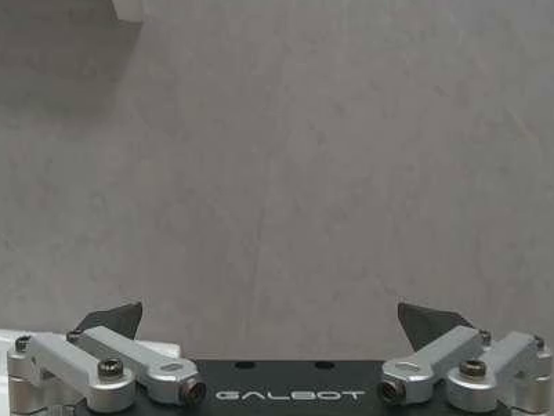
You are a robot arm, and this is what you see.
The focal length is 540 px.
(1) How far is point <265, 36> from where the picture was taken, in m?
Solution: About 0.625 metres.
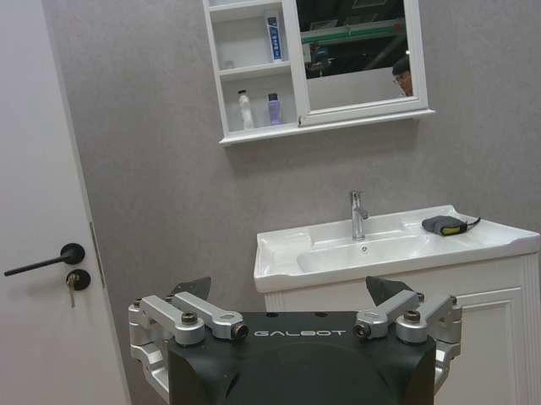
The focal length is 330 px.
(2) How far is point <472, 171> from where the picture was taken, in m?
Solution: About 1.341 metres.
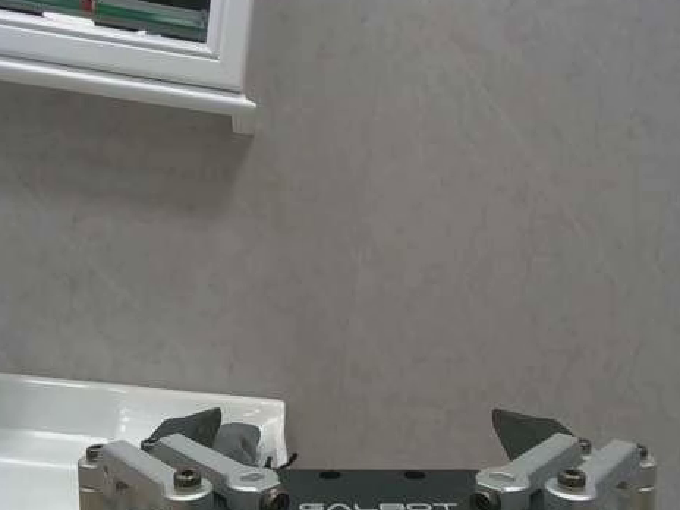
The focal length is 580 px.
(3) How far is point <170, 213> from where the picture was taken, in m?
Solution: About 0.778 metres.
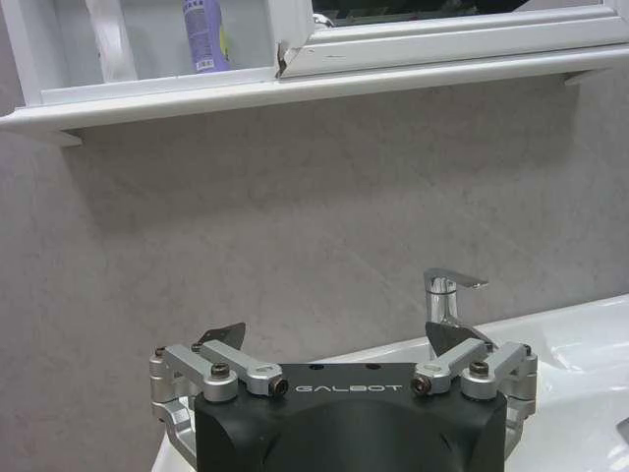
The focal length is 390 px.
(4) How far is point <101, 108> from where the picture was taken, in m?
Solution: About 0.397 metres.
